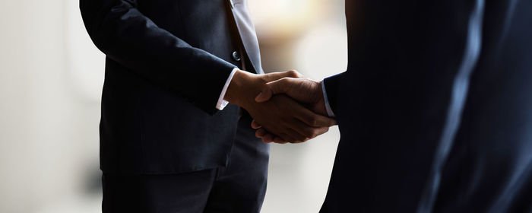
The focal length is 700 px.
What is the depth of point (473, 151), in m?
1.048
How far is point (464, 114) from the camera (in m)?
1.048
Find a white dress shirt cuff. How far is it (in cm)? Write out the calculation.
Position in the image: (223, 94)
Endpoints: (218, 109), (235, 68)
Apparent size = √((235 − 218)² + (109 − 68)²) = 44 px
Actual size ≈ 9.5 cm
Distance = focal length × actual size / apparent size = 700 × 9.5 / 44 = 151.1 cm
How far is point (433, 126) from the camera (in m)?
1.056
